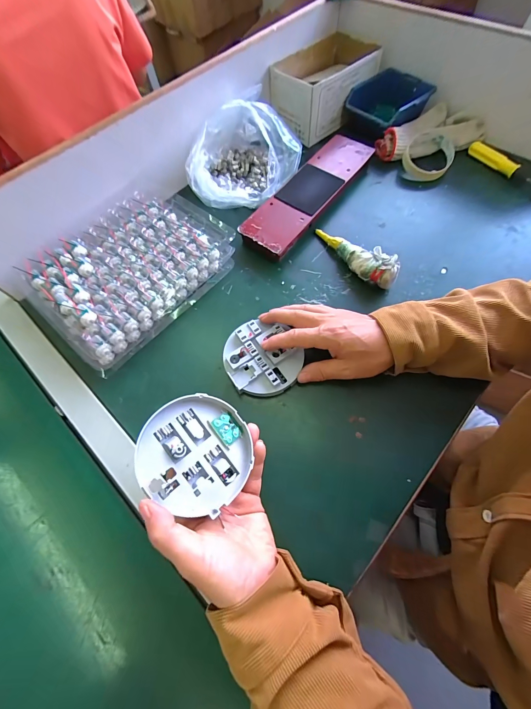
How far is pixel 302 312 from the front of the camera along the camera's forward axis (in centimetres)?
35.7

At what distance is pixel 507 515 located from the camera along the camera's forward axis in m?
0.287

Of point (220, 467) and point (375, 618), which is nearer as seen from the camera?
point (220, 467)

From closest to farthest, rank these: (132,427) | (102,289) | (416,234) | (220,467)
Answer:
(220,467) < (132,427) < (102,289) < (416,234)

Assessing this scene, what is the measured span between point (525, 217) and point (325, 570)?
60.5 cm

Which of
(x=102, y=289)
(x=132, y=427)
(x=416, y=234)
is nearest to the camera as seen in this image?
(x=132, y=427)

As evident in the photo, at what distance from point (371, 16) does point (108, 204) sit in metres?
0.615

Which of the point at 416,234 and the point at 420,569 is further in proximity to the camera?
the point at 416,234

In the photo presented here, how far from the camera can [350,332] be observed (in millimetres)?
322

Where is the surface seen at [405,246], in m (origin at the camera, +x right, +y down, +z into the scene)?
(0.222, -0.171, 0.448)

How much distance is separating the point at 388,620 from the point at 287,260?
54.2 centimetres

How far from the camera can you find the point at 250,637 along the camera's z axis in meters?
0.207

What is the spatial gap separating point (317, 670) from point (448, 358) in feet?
1.024

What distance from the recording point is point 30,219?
38.7 cm

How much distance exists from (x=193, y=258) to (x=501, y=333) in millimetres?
398

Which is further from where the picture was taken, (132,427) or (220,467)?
(132,427)

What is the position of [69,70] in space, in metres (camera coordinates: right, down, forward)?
(-0.345, -0.499, 0.496)

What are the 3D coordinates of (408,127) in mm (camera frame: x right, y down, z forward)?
(261, -413, 514)

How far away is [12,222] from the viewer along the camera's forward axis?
14.76 inches

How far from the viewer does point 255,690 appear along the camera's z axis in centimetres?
20.2

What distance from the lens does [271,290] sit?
42.4 centimetres

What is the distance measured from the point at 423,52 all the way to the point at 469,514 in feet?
2.422

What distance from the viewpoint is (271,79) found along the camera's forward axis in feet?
1.660
